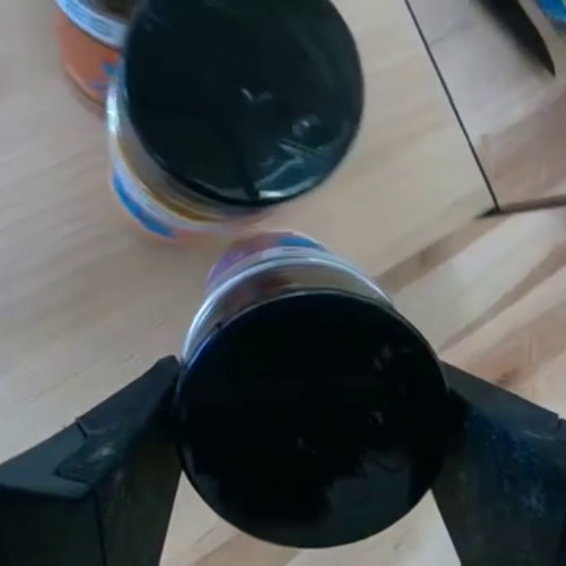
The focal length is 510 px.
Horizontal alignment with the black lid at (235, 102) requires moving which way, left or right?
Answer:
Left.
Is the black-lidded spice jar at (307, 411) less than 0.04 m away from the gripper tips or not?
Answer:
Yes.
